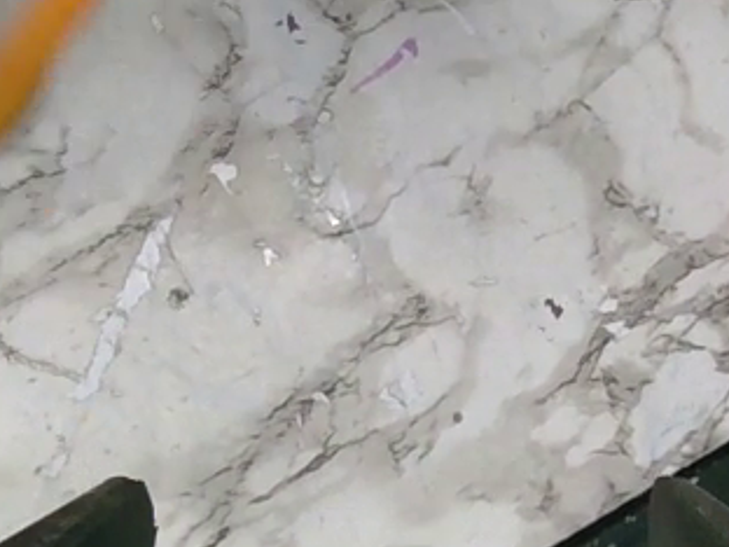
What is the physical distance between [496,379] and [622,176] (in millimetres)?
88

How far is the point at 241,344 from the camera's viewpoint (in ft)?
1.014

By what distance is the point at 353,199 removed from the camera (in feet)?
1.045

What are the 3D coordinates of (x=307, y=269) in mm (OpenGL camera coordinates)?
(-17, 0, -315)

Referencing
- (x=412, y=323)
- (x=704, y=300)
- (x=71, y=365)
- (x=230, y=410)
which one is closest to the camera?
(x=71, y=365)

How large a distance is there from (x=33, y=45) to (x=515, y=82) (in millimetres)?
159

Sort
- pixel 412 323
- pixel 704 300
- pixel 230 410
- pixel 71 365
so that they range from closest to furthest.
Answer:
pixel 71 365 → pixel 230 410 → pixel 412 323 → pixel 704 300

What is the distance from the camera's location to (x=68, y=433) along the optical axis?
28.9 centimetres

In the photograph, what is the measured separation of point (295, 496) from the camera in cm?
32.6

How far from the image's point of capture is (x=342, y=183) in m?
0.316

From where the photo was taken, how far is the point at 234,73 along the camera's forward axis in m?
0.295

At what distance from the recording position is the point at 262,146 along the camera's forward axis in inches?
11.90

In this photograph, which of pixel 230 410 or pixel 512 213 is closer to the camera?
pixel 230 410

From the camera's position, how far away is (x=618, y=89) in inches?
14.16

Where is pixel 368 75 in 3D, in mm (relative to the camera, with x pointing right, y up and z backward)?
(2, 59, -314)

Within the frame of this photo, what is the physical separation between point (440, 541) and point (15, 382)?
0.158 m

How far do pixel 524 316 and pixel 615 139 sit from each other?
0.072m

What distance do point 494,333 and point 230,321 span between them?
3.83 inches

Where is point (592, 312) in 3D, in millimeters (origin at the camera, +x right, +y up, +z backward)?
(85, -15, -372)

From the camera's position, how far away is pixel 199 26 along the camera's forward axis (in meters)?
0.288

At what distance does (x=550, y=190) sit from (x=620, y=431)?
0.104 m

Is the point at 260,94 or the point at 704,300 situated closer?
the point at 260,94

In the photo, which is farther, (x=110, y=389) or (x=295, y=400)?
(x=295, y=400)
